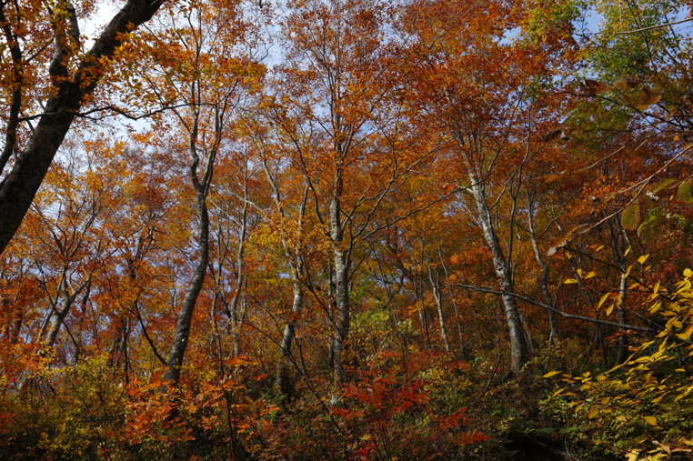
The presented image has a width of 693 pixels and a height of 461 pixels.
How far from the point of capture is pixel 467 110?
30.2 ft

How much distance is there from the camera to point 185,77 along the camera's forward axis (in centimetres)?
603

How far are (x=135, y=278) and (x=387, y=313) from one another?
24.0ft

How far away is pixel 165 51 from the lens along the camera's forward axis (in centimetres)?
592

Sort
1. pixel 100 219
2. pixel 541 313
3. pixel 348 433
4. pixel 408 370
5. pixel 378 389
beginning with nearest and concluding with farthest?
pixel 378 389, pixel 348 433, pixel 408 370, pixel 100 219, pixel 541 313

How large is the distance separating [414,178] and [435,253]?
4.50 meters

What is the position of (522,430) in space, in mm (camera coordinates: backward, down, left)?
(-6724, 3114, -2754)

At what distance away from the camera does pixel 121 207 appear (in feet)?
46.7

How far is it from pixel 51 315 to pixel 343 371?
37.4 feet

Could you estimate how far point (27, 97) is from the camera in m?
6.57

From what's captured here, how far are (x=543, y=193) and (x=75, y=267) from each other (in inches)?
611

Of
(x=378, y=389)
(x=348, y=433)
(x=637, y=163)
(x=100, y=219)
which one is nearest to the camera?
(x=378, y=389)

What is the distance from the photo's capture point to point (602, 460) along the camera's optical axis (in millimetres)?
5681

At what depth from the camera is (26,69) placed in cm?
520

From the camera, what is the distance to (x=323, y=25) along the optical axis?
9877 millimetres

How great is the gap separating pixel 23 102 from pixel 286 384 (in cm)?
864

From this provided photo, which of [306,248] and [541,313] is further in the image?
[541,313]

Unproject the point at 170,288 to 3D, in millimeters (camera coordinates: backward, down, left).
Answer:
(-19681, 2708, 8348)

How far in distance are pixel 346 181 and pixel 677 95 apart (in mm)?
7024

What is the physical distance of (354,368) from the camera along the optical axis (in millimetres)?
5862

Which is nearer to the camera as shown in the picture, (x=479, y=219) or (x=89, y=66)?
(x=89, y=66)

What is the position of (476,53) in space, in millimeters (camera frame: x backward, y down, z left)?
(-10054, -4416, -3210)

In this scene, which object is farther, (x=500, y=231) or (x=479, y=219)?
(x=500, y=231)
